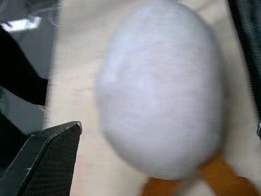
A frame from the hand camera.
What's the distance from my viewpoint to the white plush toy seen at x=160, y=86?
Approximately 10.4 cm
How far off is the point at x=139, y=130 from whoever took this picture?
Approximately 10.6 cm
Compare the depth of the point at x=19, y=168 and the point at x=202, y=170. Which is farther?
The point at x=202, y=170
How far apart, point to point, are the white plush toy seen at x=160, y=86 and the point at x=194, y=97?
Approximately 1.4 cm
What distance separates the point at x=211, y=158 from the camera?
Approximately 10.5 cm
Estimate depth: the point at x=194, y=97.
Approximately 10.1 cm
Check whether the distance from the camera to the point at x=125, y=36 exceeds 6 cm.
Yes
